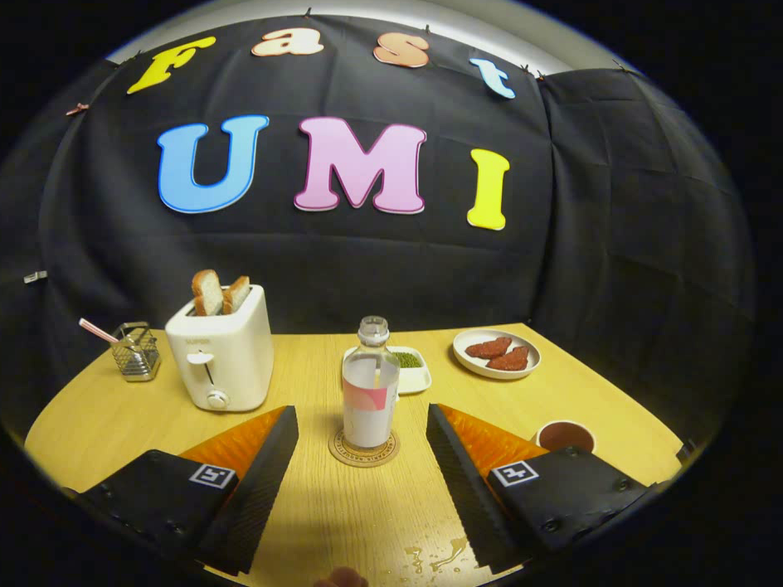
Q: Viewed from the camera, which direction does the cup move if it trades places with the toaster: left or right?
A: Left.
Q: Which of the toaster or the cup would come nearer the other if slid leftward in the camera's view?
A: The cup.
